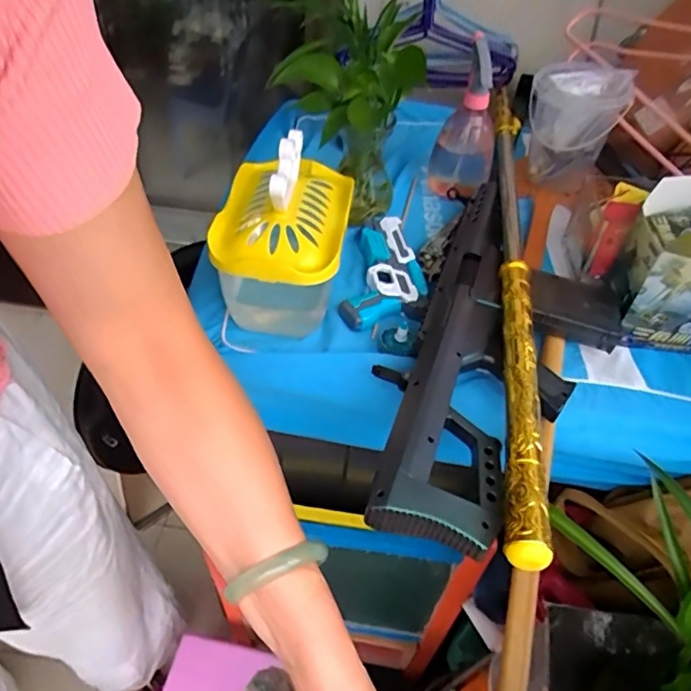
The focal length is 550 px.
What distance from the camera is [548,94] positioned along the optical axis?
0.682 meters

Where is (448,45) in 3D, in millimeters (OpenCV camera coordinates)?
(170, -495, 911)

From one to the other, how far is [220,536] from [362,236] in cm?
42.6

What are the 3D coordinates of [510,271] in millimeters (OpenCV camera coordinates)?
(166, -74, 556)

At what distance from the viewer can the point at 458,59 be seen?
0.897m

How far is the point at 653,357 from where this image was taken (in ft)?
1.948

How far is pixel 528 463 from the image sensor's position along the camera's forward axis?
38.6cm

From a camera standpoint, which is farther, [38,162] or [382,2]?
[382,2]

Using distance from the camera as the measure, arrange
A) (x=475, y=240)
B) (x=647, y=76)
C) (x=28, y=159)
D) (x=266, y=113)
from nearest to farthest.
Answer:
(x=28, y=159) < (x=475, y=240) < (x=647, y=76) < (x=266, y=113)

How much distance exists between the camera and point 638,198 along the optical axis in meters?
0.632

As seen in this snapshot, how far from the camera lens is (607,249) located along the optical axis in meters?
0.646

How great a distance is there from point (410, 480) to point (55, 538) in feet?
1.160

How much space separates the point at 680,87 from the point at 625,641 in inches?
27.63

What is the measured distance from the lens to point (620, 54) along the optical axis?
812mm

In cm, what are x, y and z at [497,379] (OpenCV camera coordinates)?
(14.5, 3.3, 52.4)

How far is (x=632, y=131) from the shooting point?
72.2cm

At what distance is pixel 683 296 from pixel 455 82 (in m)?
0.552

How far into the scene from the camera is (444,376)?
1.575ft

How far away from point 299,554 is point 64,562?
1.115ft

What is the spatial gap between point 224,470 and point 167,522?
104.0 cm

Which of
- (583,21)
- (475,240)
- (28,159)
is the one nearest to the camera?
(28,159)

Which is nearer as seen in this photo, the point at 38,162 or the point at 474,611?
the point at 38,162

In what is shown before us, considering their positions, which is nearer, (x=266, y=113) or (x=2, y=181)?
(x=2, y=181)
